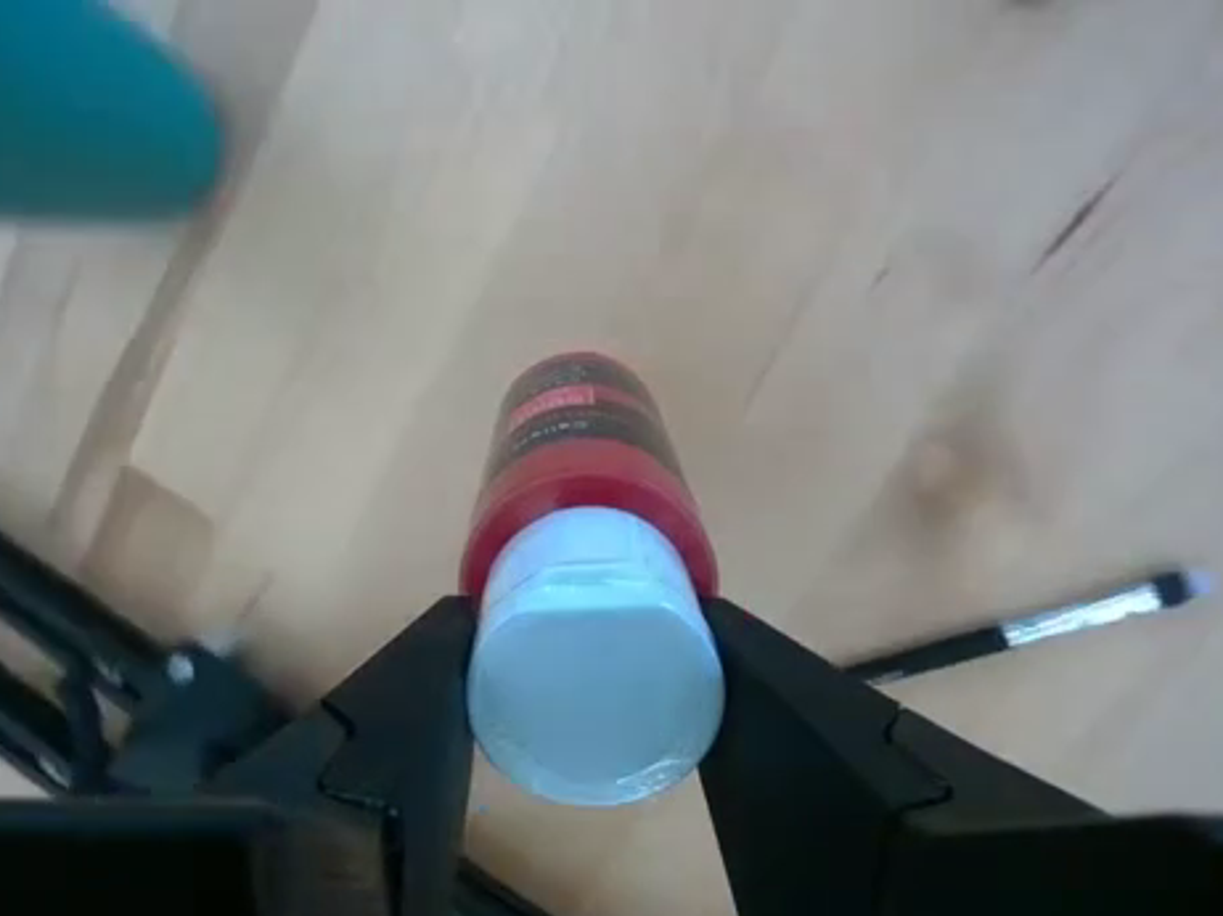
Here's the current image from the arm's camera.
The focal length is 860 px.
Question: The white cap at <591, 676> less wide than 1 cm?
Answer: No.

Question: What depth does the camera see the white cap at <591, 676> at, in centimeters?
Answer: 8.7

